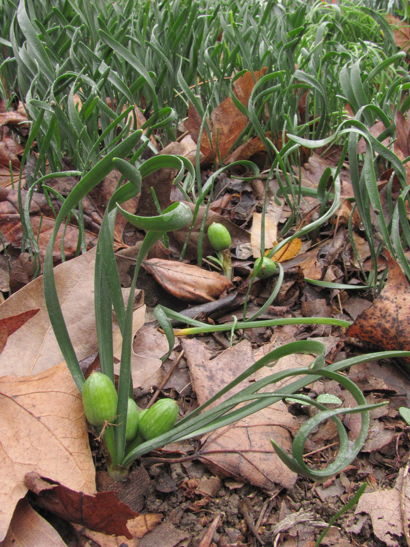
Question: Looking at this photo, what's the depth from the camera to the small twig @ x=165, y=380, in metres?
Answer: 0.26 metres from the camera.

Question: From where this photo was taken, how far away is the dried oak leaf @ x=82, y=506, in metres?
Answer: Roughly 0.19 metres from the viewpoint.

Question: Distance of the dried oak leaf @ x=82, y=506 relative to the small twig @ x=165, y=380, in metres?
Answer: Close to 0.08 metres.

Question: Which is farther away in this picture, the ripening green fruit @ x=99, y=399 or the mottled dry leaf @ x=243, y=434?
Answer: It's the mottled dry leaf.

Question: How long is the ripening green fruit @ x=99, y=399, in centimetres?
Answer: My estimate is 2 centimetres.

